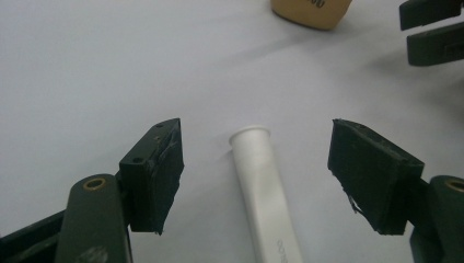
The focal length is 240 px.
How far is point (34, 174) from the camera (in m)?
0.136
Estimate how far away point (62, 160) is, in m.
0.143
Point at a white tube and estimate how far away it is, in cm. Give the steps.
Location: (263, 190)
Endpoints: (245, 202), (283, 192)
Size in pixels = sqrt((283 - 245)^2 + (202 - 192)^2) = 39 px
Actual size: about 2.1 cm
Distance = focal length * actual size / size in pixels = 240 * 2.1 / 39 = 12.9 cm
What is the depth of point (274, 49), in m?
0.224
